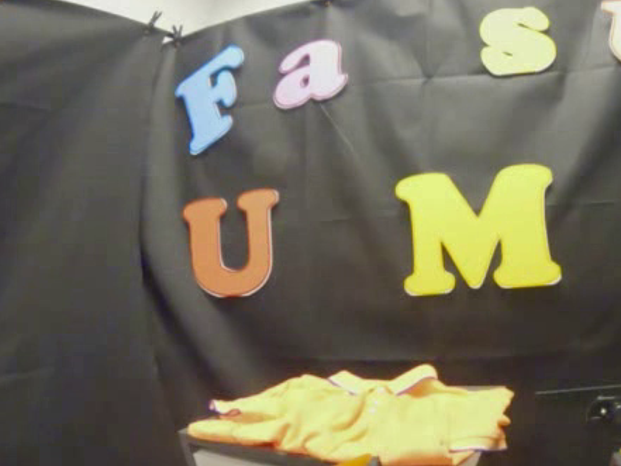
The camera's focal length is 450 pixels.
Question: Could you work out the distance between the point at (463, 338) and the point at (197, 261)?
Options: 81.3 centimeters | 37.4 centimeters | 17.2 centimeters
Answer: 81.3 centimeters

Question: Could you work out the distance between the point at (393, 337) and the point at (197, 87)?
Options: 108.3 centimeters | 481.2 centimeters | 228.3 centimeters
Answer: 108.3 centimeters

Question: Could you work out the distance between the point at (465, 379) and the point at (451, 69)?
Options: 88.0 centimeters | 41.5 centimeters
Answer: 88.0 centimeters

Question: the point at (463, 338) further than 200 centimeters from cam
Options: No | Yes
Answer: No

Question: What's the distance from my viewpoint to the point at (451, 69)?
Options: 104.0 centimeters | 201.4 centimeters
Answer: 104.0 centimeters

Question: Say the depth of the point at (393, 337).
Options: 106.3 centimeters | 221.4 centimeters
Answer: 106.3 centimeters

